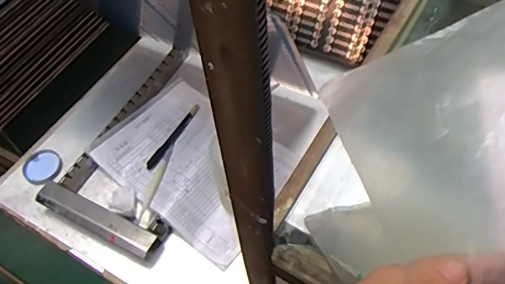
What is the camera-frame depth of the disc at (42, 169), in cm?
72.6
